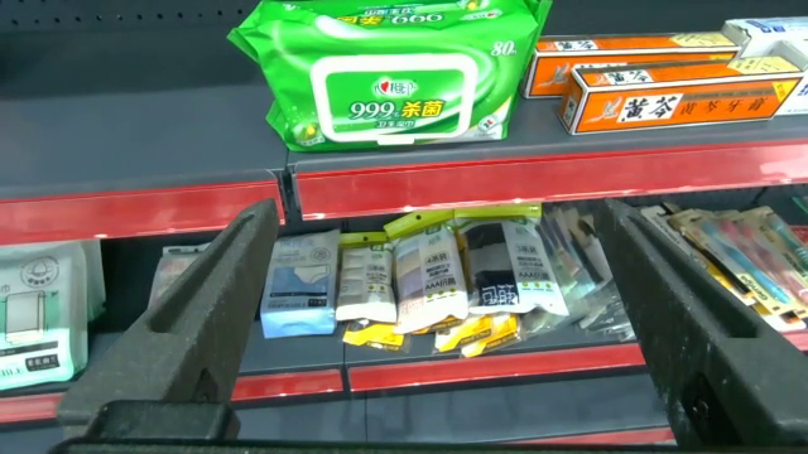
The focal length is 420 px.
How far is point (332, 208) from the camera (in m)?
0.342
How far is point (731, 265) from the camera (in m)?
0.873
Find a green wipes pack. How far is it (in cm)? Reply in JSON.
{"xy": [392, 69], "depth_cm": 27.8}
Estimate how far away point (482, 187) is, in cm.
34.9
